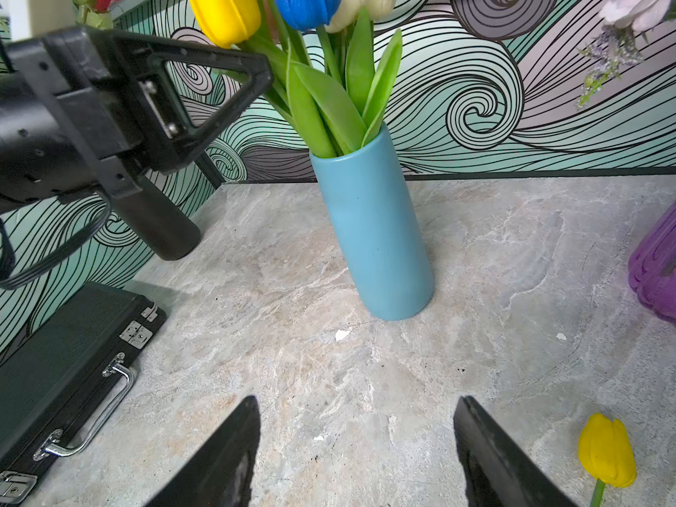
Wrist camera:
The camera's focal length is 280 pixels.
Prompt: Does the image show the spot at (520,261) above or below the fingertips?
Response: above

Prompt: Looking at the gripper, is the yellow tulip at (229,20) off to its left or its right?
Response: left

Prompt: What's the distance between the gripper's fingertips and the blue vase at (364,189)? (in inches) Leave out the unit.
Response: 7.1

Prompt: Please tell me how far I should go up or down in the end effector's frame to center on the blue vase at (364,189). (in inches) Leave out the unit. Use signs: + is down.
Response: -0.9

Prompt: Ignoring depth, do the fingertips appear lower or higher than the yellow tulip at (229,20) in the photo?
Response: lower

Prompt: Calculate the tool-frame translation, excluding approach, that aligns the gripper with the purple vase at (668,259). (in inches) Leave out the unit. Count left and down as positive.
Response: -11.1, 1.3

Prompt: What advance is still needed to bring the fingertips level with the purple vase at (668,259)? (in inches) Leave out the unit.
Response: 6.5

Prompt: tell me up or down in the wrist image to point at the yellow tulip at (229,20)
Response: up

